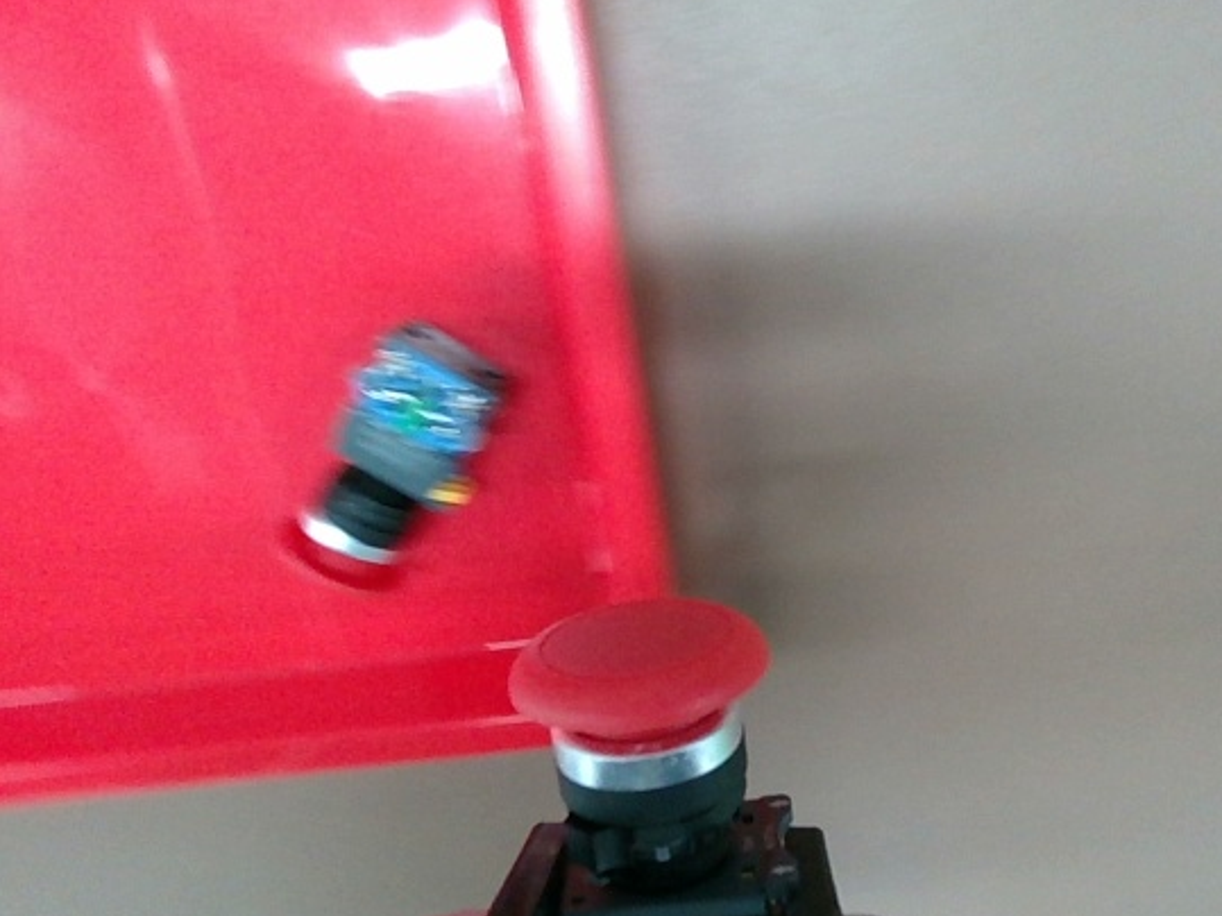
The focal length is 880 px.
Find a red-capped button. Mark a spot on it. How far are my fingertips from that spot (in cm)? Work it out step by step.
Where the fingertips would meet: at (675, 875), depth ≈ 16.4 cm
Red-capped button: at (640, 669), depth ≈ 13.4 cm
Forward = object depth - fingertip depth = 13.4 - 16.4 = -3.0 cm
Right of the fingertips ≈ -0.3 cm
Down from the fingertips ≈ -4.3 cm
Total distance = sqrt(forward^2 + right^2 + down^2) = sqrt((-3.0)^2 + (-0.3)^2 + (-4.3)^2) = 5.3 cm
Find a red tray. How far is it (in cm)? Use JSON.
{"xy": [252, 180], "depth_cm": 24.4}
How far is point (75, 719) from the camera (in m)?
0.305
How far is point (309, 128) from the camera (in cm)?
24.0
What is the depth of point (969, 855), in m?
0.357
